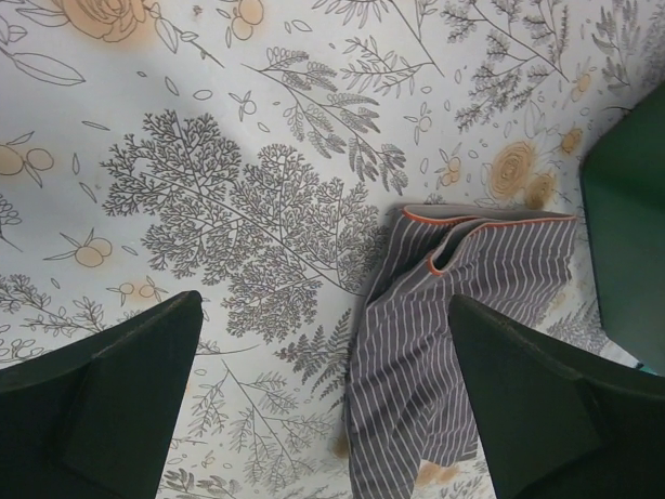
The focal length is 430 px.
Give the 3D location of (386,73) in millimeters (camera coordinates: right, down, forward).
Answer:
(26, -84, 203)

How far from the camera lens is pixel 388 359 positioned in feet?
1.00

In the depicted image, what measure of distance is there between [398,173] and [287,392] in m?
0.16

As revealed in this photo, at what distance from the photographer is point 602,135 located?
1.001 feet

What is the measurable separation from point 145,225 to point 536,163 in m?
0.25

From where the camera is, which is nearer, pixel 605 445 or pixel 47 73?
pixel 605 445

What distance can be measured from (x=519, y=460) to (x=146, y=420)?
90mm

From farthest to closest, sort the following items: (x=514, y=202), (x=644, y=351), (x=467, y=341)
(x=644, y=351) > (x=514, y=202) > (x=467, y=341)

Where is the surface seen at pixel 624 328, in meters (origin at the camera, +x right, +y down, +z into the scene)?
(0.290, 0.079, 0.420)

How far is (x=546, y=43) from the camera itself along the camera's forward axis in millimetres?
241

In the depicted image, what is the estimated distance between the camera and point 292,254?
0.23 meters

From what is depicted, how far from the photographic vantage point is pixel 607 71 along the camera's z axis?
0.28 m

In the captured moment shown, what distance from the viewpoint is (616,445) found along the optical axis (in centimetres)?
6.4

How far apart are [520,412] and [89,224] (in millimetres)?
169

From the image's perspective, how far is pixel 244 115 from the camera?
182 millimetres

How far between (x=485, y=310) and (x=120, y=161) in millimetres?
146

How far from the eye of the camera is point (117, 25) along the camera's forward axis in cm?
14.7

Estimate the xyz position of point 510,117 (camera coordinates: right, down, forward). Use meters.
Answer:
(0.107, -0.079, 0.255)

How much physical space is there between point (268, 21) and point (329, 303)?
0.15 m

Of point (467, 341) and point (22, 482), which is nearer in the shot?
point (22, 482)

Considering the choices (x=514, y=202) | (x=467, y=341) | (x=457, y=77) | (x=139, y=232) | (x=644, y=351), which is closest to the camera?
(x=467, y=341)

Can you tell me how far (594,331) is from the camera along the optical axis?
18.36 inches

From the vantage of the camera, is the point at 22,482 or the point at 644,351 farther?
the point at 644,351
